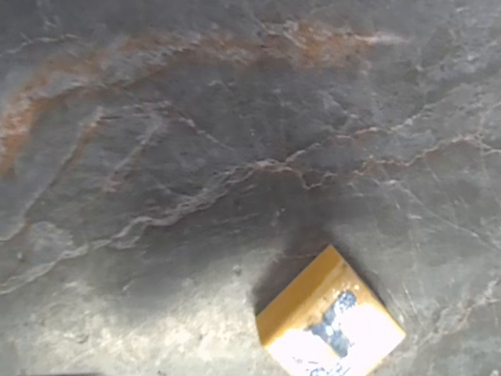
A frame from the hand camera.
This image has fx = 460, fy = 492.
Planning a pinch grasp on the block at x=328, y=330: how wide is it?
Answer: Around 3.0cm
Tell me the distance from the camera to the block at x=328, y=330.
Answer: Around 12.3cm
